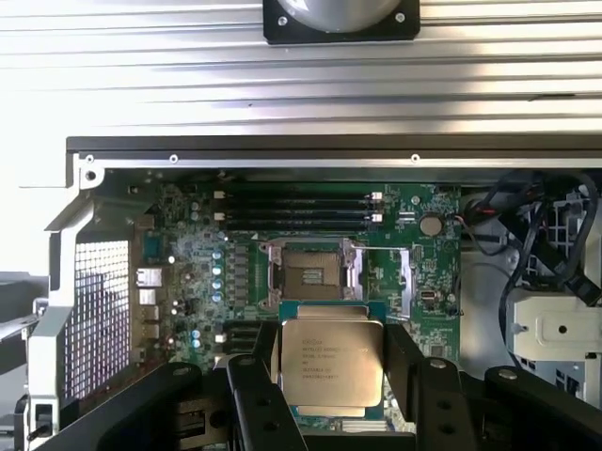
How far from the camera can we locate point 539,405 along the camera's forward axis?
0.08 metres

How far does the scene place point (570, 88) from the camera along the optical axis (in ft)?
1.22

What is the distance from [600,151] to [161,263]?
1.142 ft

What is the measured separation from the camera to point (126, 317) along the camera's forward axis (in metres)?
0.33

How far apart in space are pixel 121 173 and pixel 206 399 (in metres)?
0.18

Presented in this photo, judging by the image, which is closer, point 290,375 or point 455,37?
point 290,375

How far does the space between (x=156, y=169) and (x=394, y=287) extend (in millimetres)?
242

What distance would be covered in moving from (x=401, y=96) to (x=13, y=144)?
1.375ft

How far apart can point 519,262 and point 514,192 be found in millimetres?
87

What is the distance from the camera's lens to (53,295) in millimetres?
229

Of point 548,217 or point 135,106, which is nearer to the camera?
point 548,217

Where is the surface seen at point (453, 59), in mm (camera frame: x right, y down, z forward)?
(157, -175, 376)

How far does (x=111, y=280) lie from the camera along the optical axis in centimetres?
29.7

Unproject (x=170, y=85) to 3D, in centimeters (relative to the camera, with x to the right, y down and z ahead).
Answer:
(-13.7, -15.4, 39.0)

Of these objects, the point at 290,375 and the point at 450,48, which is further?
the point at 450,48

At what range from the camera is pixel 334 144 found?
0.21 meters

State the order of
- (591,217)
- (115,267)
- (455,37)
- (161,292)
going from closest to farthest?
(591,217) → (115,267) → (161,292) → (455,37)

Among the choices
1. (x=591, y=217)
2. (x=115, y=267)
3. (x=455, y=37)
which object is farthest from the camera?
(x=455, y=37)

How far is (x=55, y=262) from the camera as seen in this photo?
0.23 m

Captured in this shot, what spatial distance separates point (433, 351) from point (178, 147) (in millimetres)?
296

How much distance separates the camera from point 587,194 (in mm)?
274

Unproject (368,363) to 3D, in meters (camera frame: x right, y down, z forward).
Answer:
(0.024, 0.048, 0.133)

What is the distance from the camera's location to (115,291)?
0.30 m
